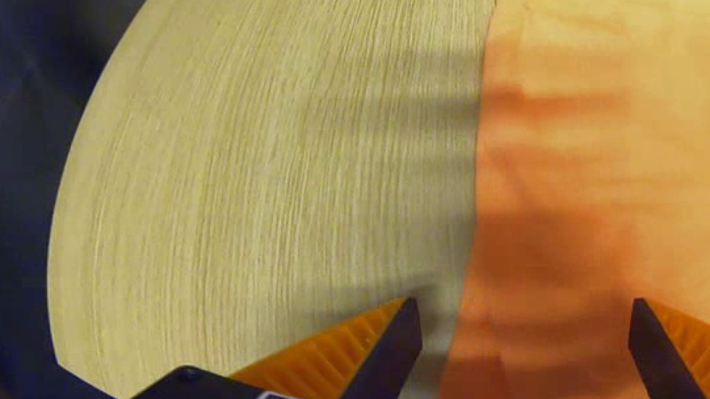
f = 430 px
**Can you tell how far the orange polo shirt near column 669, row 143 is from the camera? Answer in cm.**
17.3

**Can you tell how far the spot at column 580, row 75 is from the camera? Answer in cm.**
20.4

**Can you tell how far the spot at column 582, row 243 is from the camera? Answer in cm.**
17.5

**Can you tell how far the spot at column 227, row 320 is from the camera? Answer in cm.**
22.9

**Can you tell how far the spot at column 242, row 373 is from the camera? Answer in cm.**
11.4

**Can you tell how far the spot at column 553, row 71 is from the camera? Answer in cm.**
21.1

